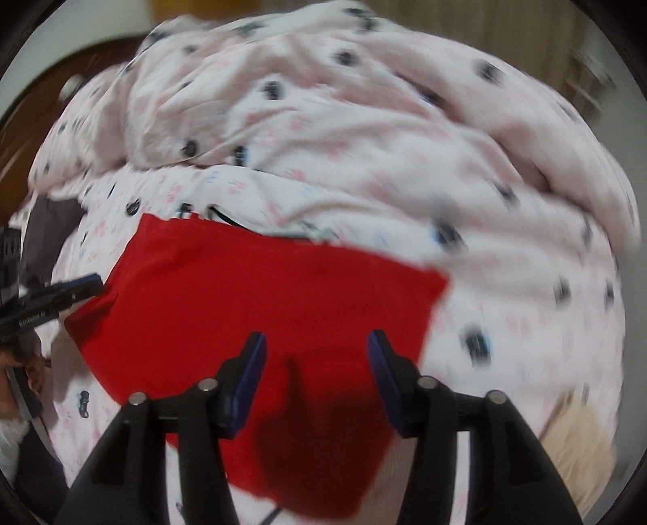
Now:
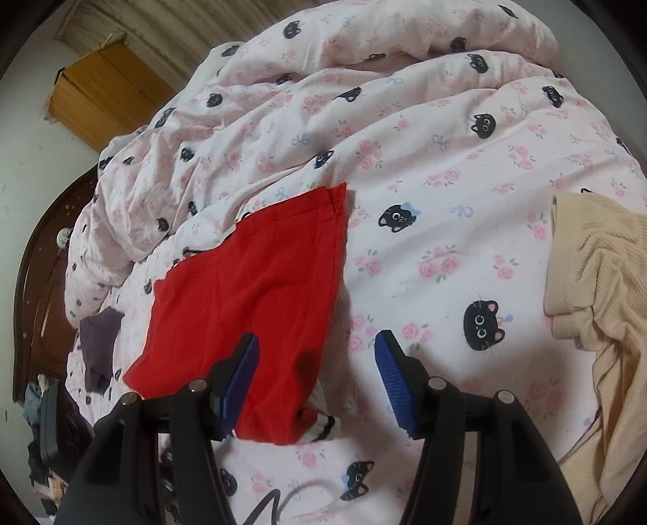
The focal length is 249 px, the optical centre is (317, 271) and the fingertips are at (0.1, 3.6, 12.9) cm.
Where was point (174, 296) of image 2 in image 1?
[173, 258]
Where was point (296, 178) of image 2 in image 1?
[407, 234]
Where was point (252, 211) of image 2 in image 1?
[338, 235]
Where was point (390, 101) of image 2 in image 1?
[524, 225]
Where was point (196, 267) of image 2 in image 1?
[222, 242]
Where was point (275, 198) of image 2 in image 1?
[373, 239]
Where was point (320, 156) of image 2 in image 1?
[443, 229]
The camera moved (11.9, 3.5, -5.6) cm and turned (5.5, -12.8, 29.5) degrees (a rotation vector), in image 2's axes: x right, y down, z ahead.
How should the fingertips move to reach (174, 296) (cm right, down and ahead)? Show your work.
Same point in image 1: (173, 258)
Lens distortion: too large to triangulate
Depth ~ 30.2 cm
Right of the camera ~ -19.8 cm
Down from the camera ~ 3.5 cm
From the fingertips = (right, down, depth) - fingertips = (-19.8, 3.5, 30.2) - (0.1, 3.6, 12.9) = (-19.9, -0.1, 17.3) cm
Between the fingers? no
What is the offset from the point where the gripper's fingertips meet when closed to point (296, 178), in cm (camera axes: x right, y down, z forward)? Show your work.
Same point in image 1: (407, 234)
Lens distortion: small
With the camera's turn undone = (407, 234) rotated by (-5.5, 12.8, -29.5) degrees = (444, 197)
Disparity in x = 444 - 296 = 148 px
Pixels from centre = 444 - 317 = 127 px
Depth = (focal length * move right - pixels from centre * move ahead) / disparity = (249 * 11.9 - 127 * (-5.6)) / 148 = (2963.1 - (-711.2)) / 148 = 3674.3 / 148 = 24.8 cm
Right of the camera ~ -2.2 cm
Down from the camera ~ -9.7 cm
From the fingertips = (right, down, depth) - fingertips = (-2.2, -9.7, 24.8) - (0.1, 3.6, 12.9) = (-2.3, -13.3, 11.9) cm
Between the fingers? no
